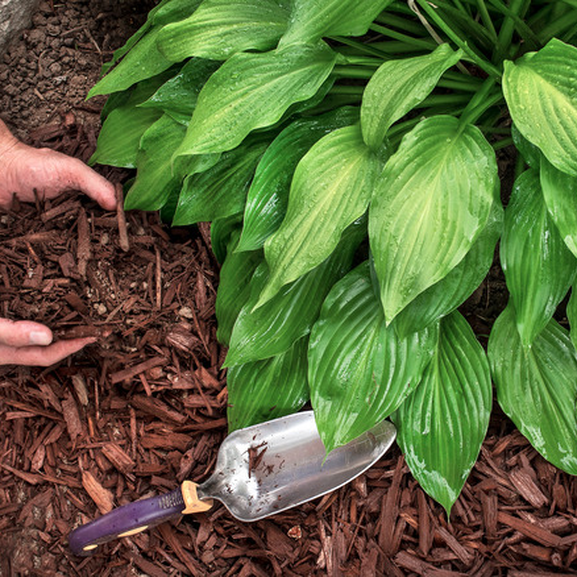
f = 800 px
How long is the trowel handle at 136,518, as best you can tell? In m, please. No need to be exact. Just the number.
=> 0.13
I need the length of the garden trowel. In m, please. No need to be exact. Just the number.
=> 0.33
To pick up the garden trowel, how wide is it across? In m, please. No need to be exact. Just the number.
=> 0.08
